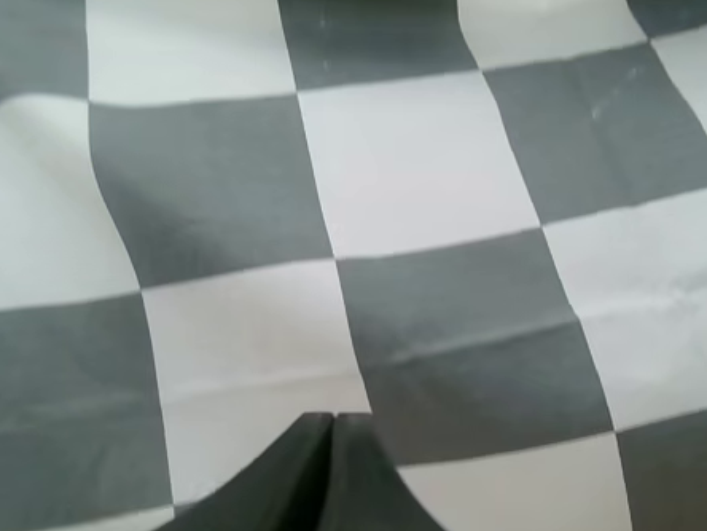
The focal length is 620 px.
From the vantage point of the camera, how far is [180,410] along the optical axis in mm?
442

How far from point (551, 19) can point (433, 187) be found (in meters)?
0.186

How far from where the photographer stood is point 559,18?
1.669ft

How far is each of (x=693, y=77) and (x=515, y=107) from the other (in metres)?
0.152

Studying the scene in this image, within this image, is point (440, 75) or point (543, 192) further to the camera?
point (440, 75)

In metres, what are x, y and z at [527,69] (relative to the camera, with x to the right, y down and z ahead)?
(0.142, -0.160, 0.498)

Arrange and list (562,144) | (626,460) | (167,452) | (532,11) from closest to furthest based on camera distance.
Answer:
(626,460)
(167,452)
(562,144)
(532,11)

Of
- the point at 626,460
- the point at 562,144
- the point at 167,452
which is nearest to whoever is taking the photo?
the point at 626,460

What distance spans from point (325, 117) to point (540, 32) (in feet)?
0.638

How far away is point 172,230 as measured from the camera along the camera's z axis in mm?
465

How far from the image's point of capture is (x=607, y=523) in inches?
15.94

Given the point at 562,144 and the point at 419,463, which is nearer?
the point at 419,463

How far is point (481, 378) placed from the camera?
1.362 feet

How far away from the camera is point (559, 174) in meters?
0.464

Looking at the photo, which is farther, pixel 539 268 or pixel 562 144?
pixel 562 144

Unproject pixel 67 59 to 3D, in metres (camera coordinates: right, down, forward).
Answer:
(-0.224, -0.162, 0.507)

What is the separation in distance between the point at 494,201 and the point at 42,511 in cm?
38.3

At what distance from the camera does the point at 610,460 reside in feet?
1.312

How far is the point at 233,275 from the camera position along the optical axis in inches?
17.80

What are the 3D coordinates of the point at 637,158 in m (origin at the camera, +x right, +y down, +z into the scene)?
(0.220, -0.083, 0.463)

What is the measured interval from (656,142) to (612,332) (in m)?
0.164

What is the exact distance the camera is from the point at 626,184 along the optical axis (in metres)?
0.456
